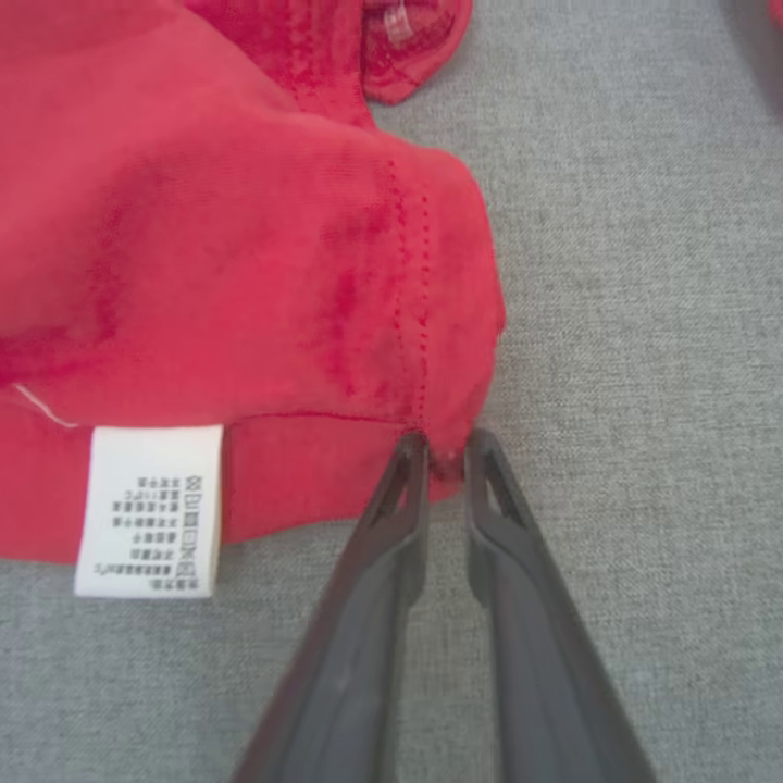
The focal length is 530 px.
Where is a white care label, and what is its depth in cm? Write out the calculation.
Location: (149, 509)
Opposite edges: (145, 598), (151, 428)
Size in pixels = √((151 − 145)² + (598 − 428)²) = 170 px
Physical size ≈ 3.3 cm
Depth = focal length × physical size / size in pixels = 530 × 3.3 / 170 = 10.3 cm
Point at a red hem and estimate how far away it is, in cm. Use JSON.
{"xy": [431, 325], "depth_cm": 10.1}
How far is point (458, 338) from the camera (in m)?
0.104
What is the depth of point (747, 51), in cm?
15.1
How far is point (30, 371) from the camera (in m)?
0.104
